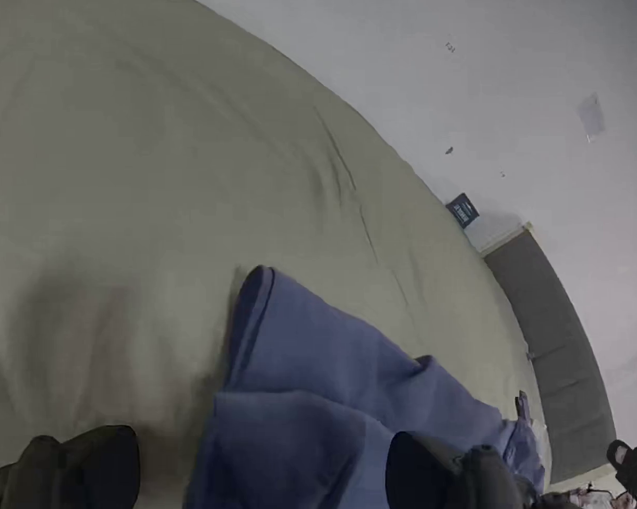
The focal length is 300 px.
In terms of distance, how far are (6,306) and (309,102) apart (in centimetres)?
55.3

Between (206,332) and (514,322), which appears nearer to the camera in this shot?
(206,332)

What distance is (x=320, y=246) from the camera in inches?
9.38

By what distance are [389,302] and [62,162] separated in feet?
0.91

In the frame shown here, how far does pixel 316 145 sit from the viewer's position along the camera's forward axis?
1.253 feet

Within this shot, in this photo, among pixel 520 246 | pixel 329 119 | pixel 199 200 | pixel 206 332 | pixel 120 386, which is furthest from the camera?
pixel 520 246

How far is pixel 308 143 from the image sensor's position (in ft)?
1.19

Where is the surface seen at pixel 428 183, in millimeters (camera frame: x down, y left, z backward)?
(-331, -505, -1297)

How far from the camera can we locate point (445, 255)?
2.041ft

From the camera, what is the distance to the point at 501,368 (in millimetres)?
585

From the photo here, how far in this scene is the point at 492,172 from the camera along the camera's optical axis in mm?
1241

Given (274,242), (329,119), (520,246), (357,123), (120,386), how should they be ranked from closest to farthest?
(120,386) → (274,242) → (329,119) → (357,123) → (520,246)

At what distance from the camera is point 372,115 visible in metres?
1.09

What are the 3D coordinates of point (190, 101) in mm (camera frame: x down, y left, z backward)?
(-142, 106, -229)

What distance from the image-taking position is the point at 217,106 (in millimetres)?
258

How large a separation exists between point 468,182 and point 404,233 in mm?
1066

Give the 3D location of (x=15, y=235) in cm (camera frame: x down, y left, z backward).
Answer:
(-1.5, 12.2, -7.8)

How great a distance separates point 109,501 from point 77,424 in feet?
0.11

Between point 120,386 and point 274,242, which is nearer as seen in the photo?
point 120,386

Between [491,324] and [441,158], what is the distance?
793 millimetres

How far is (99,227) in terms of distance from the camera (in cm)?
11.1

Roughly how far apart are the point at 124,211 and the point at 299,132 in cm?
28.3

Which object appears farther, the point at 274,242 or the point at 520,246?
the point at 520,246
